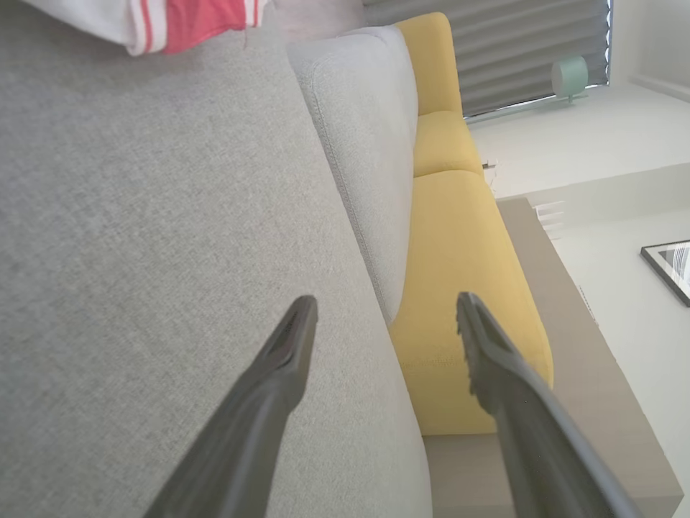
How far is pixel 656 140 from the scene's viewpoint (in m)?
1.918

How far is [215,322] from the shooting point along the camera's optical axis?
0.607 feet

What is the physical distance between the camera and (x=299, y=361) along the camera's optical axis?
0.084m

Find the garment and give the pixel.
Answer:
(190, 18)

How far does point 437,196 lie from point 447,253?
441mm

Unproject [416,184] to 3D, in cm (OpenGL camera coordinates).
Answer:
(32.6, 33.8, -158.5)

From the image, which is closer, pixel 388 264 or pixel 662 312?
pixel 388 264

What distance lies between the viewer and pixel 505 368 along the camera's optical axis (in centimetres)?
7.2

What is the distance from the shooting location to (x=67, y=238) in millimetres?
130

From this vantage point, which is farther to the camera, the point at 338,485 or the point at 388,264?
the point at 388,264

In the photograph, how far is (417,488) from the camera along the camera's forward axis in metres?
0.526

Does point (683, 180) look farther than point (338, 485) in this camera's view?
Yes

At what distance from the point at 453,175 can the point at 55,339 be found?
1606 mm

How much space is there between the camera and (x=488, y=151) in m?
2.558

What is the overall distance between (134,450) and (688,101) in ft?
11.743

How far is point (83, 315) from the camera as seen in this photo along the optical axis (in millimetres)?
131

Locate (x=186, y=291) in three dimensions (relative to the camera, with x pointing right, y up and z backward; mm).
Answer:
(-74, -15, -172)

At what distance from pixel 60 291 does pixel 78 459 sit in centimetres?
5.7
